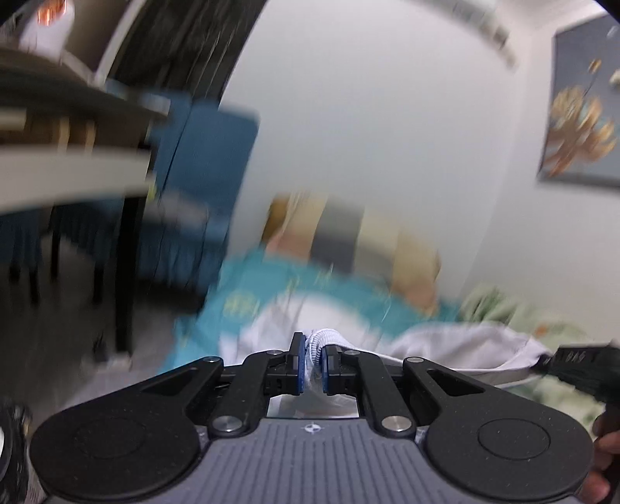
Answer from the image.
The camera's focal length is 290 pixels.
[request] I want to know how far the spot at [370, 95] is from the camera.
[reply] The spot at [370, 95] sits about 4.0 feet away.
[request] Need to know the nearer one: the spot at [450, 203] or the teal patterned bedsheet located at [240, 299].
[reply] The teal patterned bedsheet located at [240, 299] is closer to the camera.
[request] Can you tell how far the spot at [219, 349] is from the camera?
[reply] Maybe 1.4 feet.
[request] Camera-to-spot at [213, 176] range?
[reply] It's about 4.2 feet away.
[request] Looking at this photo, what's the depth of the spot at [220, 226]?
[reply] 3.7 feet from the camera.
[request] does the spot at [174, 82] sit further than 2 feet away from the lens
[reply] yes
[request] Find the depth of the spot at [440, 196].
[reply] Around 4.5 feet.
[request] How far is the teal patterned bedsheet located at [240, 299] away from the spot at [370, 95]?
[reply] About 3.9 feet, straight-line.
